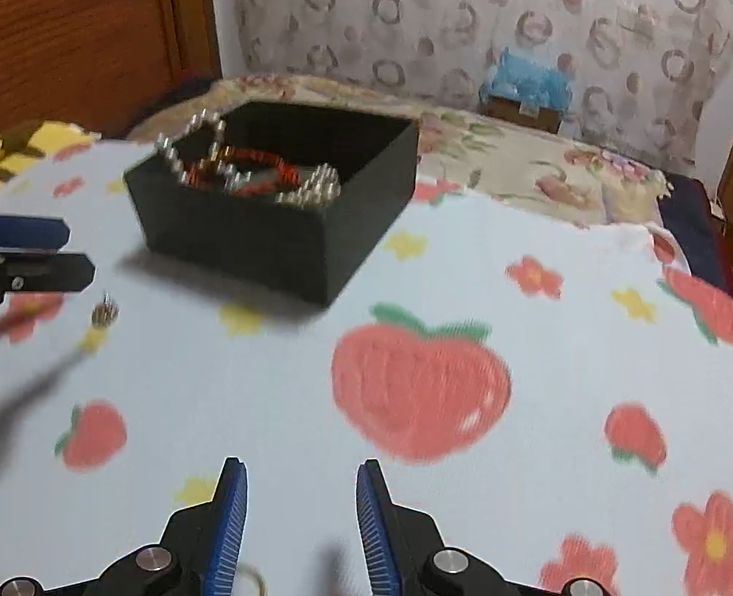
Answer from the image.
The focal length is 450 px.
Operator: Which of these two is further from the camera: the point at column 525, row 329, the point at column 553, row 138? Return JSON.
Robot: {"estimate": "point at column 553, row 138"}
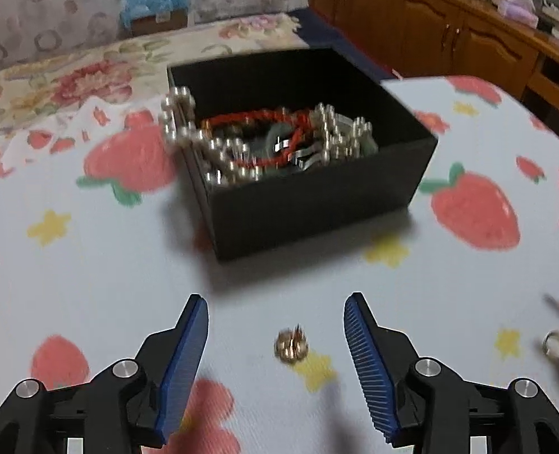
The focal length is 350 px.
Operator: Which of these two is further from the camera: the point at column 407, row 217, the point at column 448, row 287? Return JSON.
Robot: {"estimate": "point at column 407, row 217"}
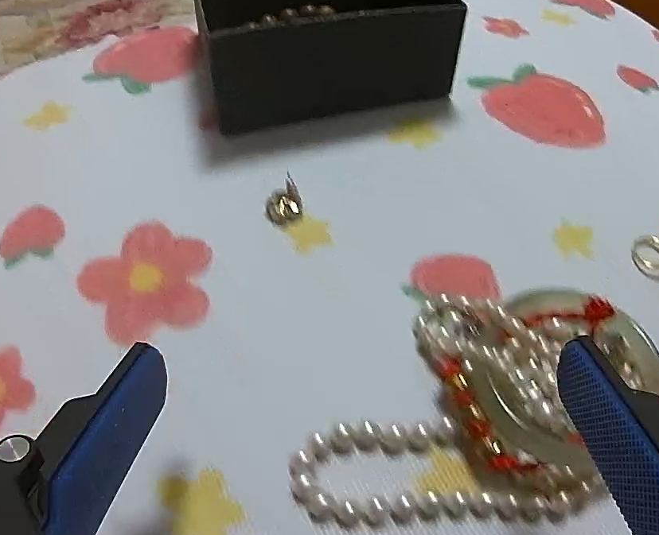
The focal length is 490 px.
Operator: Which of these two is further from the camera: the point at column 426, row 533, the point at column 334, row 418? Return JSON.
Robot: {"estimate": "point at column 334, row 418"}
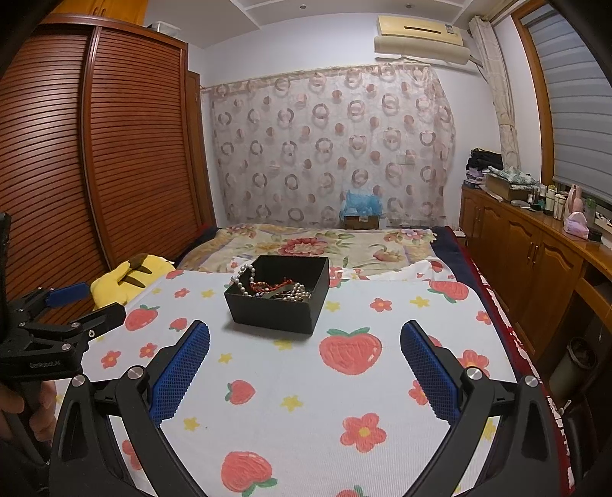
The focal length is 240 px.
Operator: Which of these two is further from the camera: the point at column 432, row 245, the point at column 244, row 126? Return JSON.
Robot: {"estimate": "point at column 244, row 126"}
